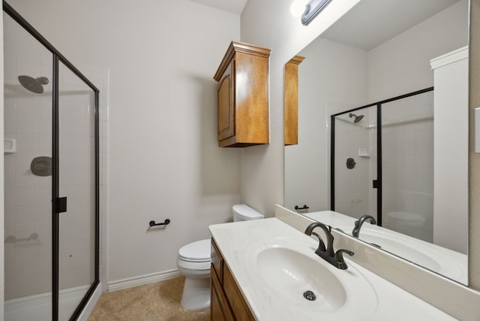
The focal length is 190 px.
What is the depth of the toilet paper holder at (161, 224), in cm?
176.5
